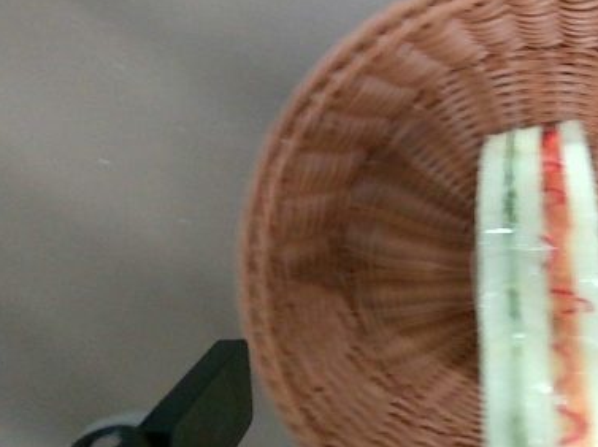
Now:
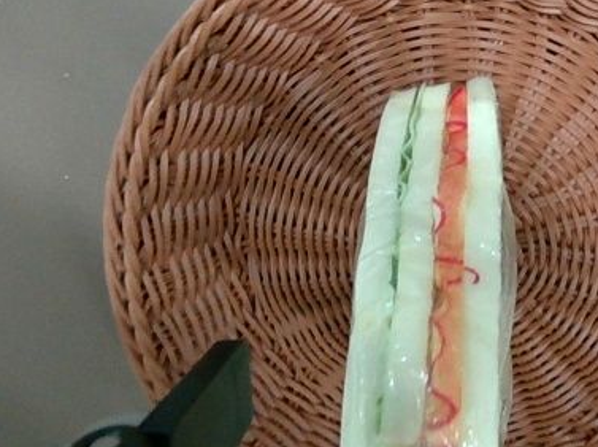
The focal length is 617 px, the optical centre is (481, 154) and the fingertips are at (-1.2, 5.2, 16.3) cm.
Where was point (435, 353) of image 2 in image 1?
[562, 377]
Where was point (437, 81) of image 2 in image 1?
[527, 124]
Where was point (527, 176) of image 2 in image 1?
out of view
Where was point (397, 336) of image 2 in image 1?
[527, 364]
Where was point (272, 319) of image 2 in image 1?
[378, 342]
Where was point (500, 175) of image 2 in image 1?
out of view
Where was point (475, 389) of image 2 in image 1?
out of view
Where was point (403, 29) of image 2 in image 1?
[492, 76]
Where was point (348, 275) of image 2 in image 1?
[447, 300]
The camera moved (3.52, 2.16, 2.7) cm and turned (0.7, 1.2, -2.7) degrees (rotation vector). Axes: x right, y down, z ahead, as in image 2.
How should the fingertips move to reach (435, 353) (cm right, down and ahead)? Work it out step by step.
In image 1: (562, 377)
Lens distortion: small
Corrected for the turn = (562, 377) rotated by (-0.7, -1.2, 2.7) degrees = (538, 388)
Disparity in x = 538 - 435 = 103 px
Pixels from centre = 538 - 481 = 57 px
Depth = (focal length * move right - pixels from centre * move ahead) / disparity = (617 * 3.52 - 57 * 2.7) / 103 = (2171.84 - 153.9) / 103 = 2017.94 / 103 = 19.6 cm
Right of the camera = (x - centre x) * depth / focal length = (435 - 481) * 19.6 / 617 = -1.5 cm
Down from the camera = (y - centre y) * depth / focal length = (353 - 154) * 19.6 / 617 = 6.3 cm
Offset = (right, down, depth) - fingertips = (-1.5, 6.3, 19.6) - (-1.2, 5.2, 16.3) = (-0.3, 1.1, 3.3) cm
Between the fingers? no
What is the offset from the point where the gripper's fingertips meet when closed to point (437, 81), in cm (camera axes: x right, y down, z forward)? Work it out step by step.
In image 1: (527, 124)
Lens distortion: small
Corrected for the turn = (527, 124) rotated by (-0.7, -1.2, 2.7) degrees = (515, 133)
Disparity in x = 515 - 437 = 78 px
Pixels from centre = 515 - 481 = 34 px
Depth = (focal length * move right - pixels from centre * move ahead) / disparity = (617 * 3.52 - 34 * 2.7) / 78 = (2171.84 - 91.8) / 78 = 2080.04 / 78 = 26.7 cm
Right of the camera = (x - centre x) * depth / focal length = (437 - 481) * 26.7 / 617 = -1.9 cm
Down from the camera = (y - centre y) * depth / focal length = (81 - 154) * 26.7 / 617 = -3.2 cm
Offset = (right, down, depth) - fingertips = (-1.9, -3.2, 26.7) - (-1.2, 5.2, 16.3) = (-0.7, -8.4, 10.4) cm
Between the fingers? no
